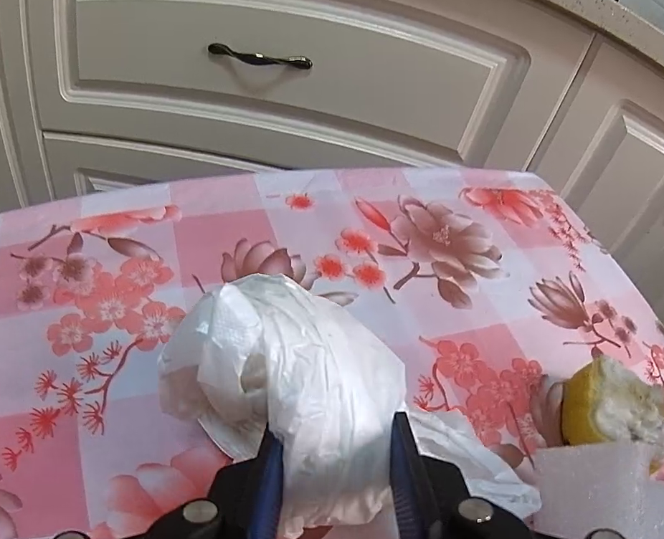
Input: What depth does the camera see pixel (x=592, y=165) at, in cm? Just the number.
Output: 51.9
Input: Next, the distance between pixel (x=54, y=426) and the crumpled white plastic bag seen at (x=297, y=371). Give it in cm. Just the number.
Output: 12.5
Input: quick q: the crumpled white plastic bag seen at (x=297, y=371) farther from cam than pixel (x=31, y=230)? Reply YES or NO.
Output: NO
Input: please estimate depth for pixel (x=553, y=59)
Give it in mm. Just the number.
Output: 435
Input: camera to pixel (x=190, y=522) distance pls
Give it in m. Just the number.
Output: 0.068
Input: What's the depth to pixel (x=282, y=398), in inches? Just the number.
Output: 4.0
